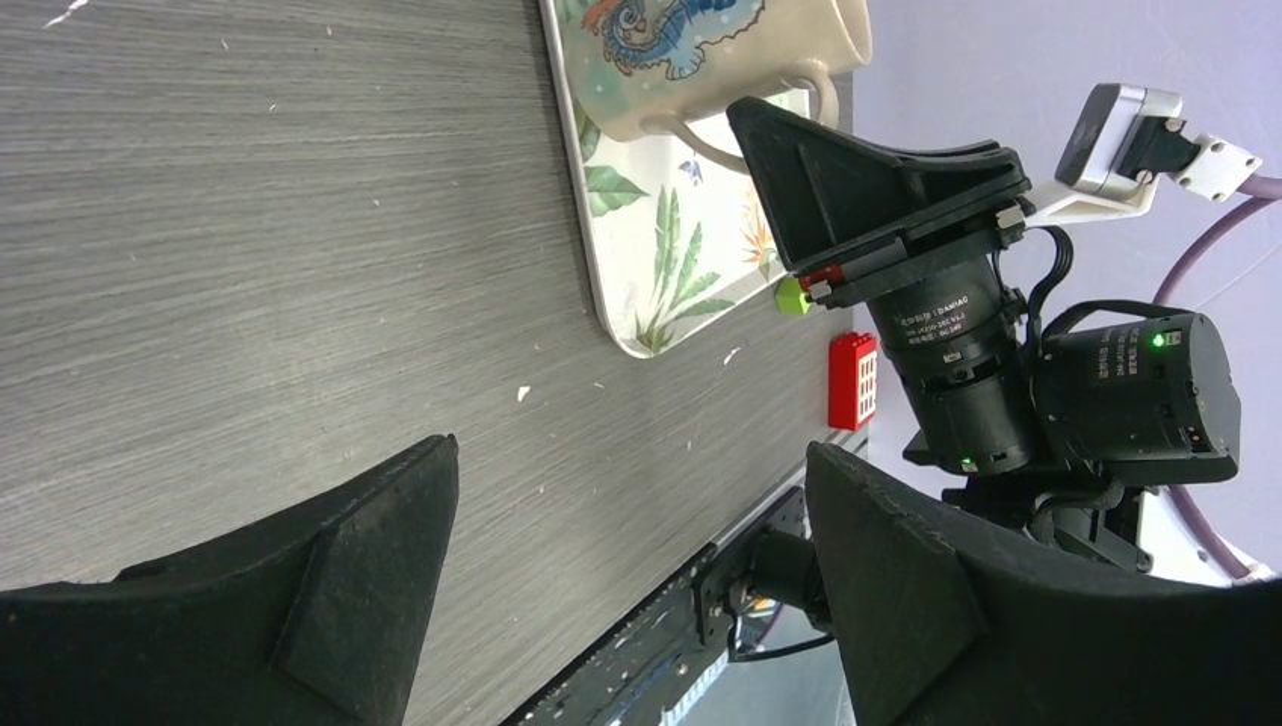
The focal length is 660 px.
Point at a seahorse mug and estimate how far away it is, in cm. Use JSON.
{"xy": [665, 56], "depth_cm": 32.6}
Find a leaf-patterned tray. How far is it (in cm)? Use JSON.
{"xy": [682, 257], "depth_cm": 47.5}
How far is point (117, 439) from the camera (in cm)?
22.5
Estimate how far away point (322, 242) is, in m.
0.27
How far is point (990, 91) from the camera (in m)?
0.65
